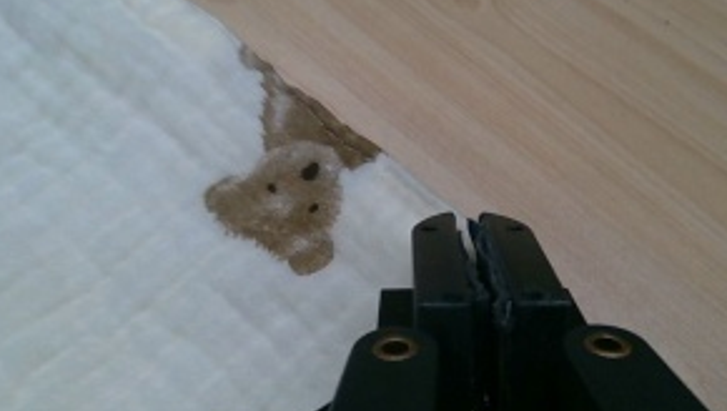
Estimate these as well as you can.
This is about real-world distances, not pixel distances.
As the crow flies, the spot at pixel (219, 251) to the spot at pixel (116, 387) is 40 mm.
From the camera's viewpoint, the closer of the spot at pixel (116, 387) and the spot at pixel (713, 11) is the spot at pixel (116, 387).
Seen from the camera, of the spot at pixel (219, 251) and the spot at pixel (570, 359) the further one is the spot at pixel (219, 251).
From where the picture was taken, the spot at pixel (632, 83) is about 182 mm away.
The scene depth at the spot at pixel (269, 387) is 134 mm.
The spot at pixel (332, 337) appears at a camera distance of 140 mm.
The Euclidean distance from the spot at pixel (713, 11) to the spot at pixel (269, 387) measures 210 mm.
